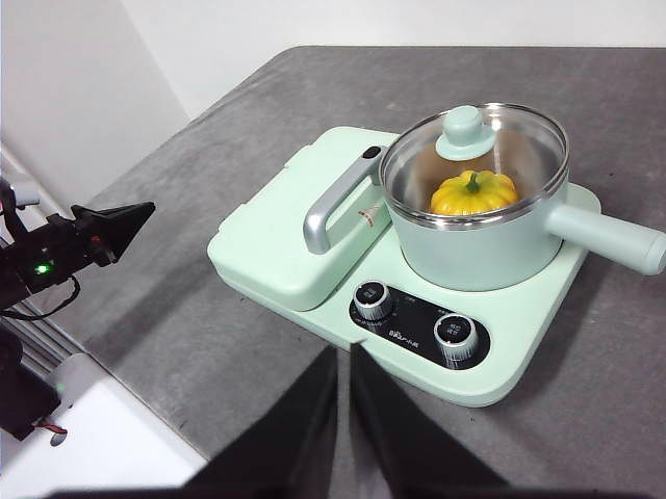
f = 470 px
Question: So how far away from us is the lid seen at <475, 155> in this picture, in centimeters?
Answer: The lid seen at <475, 155> sits about 38.5 centimeters away.

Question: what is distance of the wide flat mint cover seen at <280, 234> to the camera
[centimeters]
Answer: Roughly 50.0 centimeters.

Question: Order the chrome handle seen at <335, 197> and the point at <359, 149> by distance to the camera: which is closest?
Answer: The nearer one is the chrome handle seen at <335, 197>.

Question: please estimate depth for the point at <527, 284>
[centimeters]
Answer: 40.6 centimeters.

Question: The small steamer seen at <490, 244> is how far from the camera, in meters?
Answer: Its depth is about 0.376 meters.

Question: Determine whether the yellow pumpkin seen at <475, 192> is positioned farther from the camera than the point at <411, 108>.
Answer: no

